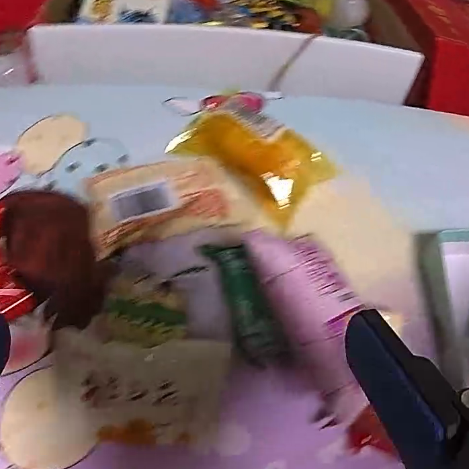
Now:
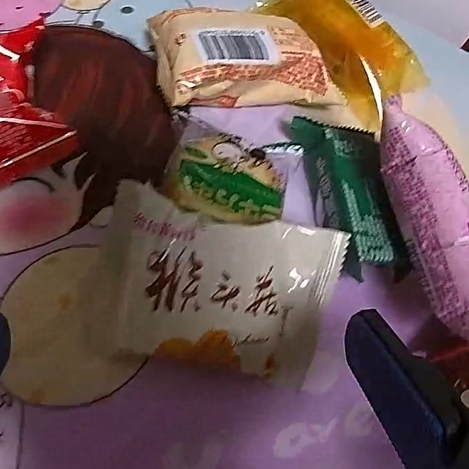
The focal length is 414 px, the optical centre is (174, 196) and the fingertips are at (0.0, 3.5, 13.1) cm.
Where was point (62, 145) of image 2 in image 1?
[26, 303]
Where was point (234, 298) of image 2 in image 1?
[145, 396]
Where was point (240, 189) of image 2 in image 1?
[154, 315]
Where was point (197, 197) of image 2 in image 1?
[124, 325]
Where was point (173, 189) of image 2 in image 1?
[105, 323]
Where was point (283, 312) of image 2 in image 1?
[189, 401]
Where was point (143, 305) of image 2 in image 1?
[81, 406]
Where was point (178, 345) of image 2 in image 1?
[111, 430]
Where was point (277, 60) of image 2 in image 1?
[177, 204]
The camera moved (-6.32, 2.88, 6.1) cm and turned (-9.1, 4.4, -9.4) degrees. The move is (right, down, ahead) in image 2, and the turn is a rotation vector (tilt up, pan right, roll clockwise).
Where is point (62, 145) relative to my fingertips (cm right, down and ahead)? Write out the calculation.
Same point in image 1: (26, 303)
Lens distortion: too large to triangulate
Depth by eye ~ 14.8 cm
Right of the camera ~ -4.2 cm
Down from the camera ~ -1.9 cm
From the fingertips = (right, down, depth) - fingertips = (-4.2, -1.9, 14.8) - (0.0, 3.5, 13.1) = (-4.2, -5.4, 1.7) cm
Would closing now pinch that exact spot? no
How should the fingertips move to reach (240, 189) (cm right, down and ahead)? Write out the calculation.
Same point in image 1: (154, 315)
Lens distortion: small
Corrected for the turn = (154, 315) rotated by (9.1, -4.4, 9.4) degrees = (110, 240)
Shift in x = 110 - 240 = -130 px
Pixels from centre = 110 - 174 = -64 px
Depth = (focal length * move right - pixels from centre * move ahead) / shift = (414 * (-6.32) - (-64) * 6.1) / (-130) = (-2616.48 - (-390.4)) / (-130) = -2226.08 / (-130) = 17.1 cm
Right of the camera = (x - centre x) * depth / focal length = (240 - 174) * 17.1 / 414 = 2.7 cm
Down from the camera = (y - centre y) * depth / focal length = (189 - 196) * 17.1 / 414 = -0.3 cm
From the fingertips = (right, down, depth) - fingertips = (2.7, -0.3, 17.1) - (0.0, 3.5, 13.1) = (2.7, -3.8, 4.0) cm
Would closing now pinch that exact spot? no
